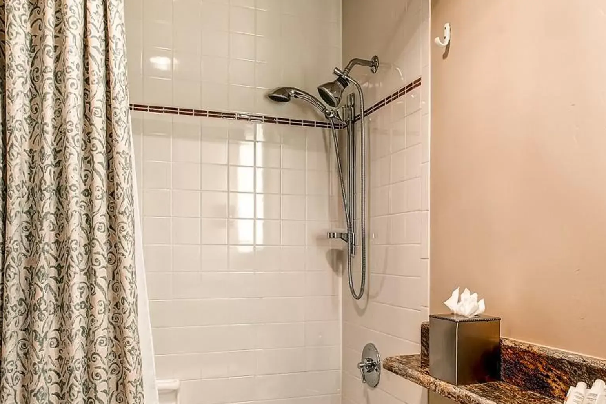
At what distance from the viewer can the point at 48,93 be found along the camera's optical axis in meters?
1.61

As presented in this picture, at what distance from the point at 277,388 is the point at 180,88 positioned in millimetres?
1413

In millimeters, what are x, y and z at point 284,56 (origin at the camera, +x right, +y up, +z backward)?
(-70, 674, -2677)

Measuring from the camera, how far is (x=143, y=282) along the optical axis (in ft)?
5.56

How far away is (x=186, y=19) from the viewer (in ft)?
8.40

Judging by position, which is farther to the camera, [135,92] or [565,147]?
[135,92]

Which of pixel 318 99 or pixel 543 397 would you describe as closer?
pixel 543 397

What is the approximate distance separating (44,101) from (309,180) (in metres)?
1.29

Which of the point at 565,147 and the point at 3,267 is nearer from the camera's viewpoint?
the point at 565,147

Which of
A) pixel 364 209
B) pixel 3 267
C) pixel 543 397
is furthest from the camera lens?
pixel 364 209

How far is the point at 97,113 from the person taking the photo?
1.63 meters

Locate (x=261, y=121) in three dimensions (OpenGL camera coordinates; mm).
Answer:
(-175, 360, -2610)

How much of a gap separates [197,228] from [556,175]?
64.1 inches

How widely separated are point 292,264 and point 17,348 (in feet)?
4.20

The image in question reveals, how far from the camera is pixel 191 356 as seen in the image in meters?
2.45

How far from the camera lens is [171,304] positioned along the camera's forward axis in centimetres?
244

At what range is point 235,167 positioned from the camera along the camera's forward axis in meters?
2.56

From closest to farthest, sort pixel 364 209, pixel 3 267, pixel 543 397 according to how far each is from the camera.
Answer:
pixel 543 397, pixel 3 267, pixel 364 209

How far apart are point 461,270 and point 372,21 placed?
4.07 ft

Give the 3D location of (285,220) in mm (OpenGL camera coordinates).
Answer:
(-70, -91, -2610)

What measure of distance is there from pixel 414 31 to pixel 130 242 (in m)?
1.23

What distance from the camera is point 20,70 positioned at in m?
1.59

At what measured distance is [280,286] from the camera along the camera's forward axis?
258cm
